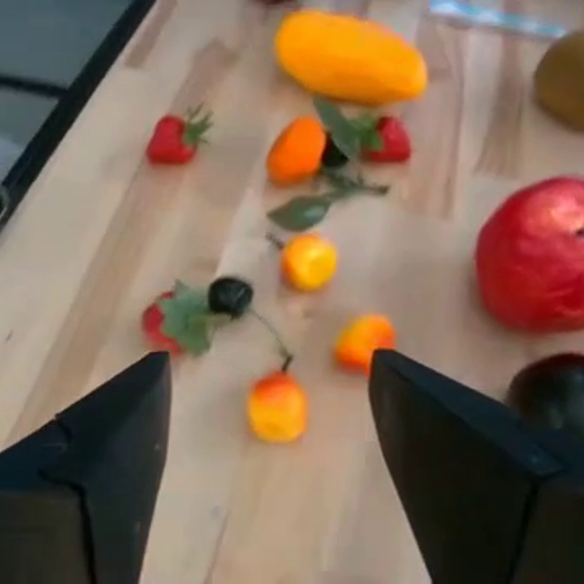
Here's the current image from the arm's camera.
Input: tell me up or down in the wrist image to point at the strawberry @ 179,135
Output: up
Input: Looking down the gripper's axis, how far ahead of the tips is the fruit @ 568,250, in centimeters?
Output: 13.4
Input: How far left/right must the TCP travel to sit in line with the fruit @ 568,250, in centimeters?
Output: 14.3 to the right
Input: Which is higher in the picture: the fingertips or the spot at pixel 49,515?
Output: the fingertips
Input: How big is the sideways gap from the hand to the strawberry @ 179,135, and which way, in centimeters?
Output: 4.5 to the left
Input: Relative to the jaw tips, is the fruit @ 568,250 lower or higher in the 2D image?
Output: higher
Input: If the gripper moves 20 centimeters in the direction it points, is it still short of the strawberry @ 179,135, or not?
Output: yes
